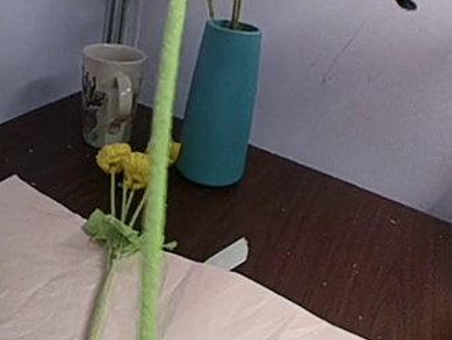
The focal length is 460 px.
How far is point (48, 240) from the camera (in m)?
0.471
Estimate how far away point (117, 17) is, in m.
0.843
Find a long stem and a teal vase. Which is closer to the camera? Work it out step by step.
Long stem: at (95, 327), depth ≈ 37.8 cm
Teal vase: at (219, 110), depth ≈ 56.5 cm
Depths: 37.8 < 56.5
Closer: long stem
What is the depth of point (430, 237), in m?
0.594
